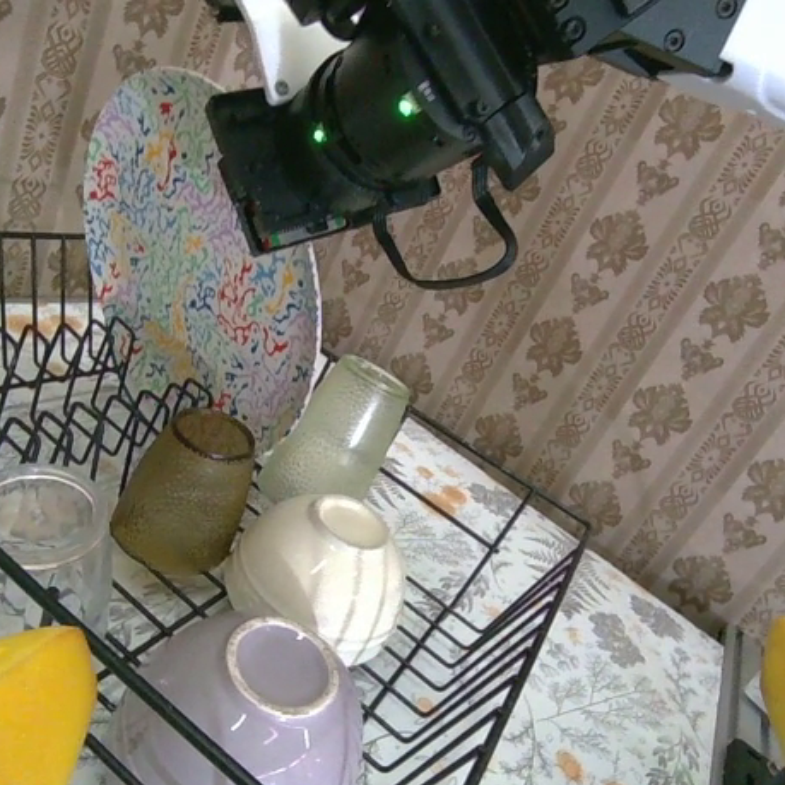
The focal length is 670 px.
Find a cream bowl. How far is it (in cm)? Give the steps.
Position in the image: (315, 563)
Edge pixels: (247, 529), (400, 606)
Size in the image = √((400 − 247)² + (606 − 529)²) = 171 px
Real size ≈ 10.1 cm
Distance from the camera = focal length × real size ÷ size in the image = 670 × 10.1 ÷ 171 = 39.6 cm
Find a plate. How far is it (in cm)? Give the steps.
Position in the image: (221, 317)
Edge pixels: (130, 76), (270, 448)
Size in the image = √((270 − 130)² + (448 − 76)²) = 397 px
Real size ≈ 24.0 cm
Distance from the camera = focal length × real size ÷ size in the image = 670 × 24.0 ÷ 397 = 40.5 cm
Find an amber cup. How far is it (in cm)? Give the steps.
Position in the image: (175, 520)
Edge pixels: (153, 568), (228, 417)
Size in the image = √((228 − 153)² + (568 − 417)²) = 169 px
Real size ≈ 9.7 cm
Distance from the camera = focal length × real size ÷ size in the image = 670 × 9.7 ÷ 169 = 38.5 cm
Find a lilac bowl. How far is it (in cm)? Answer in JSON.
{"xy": [262, 684], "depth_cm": 27.3}
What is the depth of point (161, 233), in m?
0.442
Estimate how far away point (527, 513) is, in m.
0.734
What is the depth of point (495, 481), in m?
0.768
